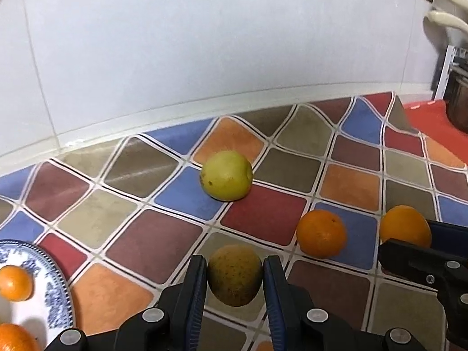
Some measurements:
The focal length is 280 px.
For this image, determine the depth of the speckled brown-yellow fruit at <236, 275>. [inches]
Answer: 4.3
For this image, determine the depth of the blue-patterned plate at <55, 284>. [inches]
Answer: 7.1
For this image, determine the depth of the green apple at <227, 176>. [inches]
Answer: 9.7
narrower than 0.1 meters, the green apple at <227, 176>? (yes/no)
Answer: Yes.
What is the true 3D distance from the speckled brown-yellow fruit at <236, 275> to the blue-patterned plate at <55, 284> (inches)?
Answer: 6.5
